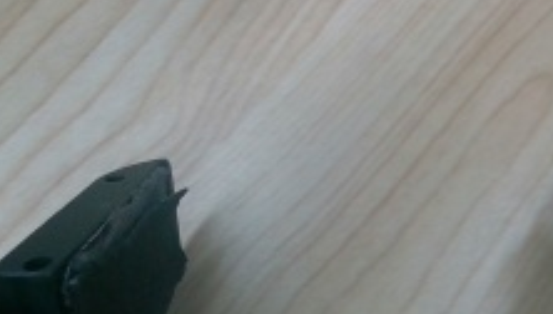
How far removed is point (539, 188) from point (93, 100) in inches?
3.73

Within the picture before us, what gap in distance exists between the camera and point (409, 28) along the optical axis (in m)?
0.123

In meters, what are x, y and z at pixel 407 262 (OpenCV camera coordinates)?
(0.025, 0.020, 0.099)

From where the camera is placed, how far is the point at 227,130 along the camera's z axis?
116mm

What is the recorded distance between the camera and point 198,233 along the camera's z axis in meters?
0.106

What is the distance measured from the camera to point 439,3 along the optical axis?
0.125 meters

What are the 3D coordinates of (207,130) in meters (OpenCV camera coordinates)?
(-0.014, -0.005, 0.116)

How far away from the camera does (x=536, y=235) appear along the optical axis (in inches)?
3.89

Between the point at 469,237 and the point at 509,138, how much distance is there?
2.4 cm

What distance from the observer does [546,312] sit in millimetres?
92

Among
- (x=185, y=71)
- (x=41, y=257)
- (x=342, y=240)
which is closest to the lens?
(x=41, y=257)

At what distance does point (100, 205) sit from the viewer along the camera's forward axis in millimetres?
78

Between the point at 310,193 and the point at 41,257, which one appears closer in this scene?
the point at 41,257

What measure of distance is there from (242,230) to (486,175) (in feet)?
0.164

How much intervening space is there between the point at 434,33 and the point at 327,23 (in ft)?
0.080

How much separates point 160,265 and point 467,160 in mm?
63

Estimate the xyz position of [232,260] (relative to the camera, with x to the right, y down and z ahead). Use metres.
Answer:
(-0.008, 0.020, 0.103)

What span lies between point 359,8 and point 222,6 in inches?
1.24

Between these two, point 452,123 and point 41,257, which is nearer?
point 41,257

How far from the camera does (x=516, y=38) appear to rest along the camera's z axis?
0.119m

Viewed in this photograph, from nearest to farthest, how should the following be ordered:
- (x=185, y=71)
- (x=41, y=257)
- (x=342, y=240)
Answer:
(x=41, y=257) → (x=342, y=240) → (x=185, y=71)

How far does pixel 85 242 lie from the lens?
0.070 m

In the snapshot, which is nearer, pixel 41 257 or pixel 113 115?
pixel 41 257
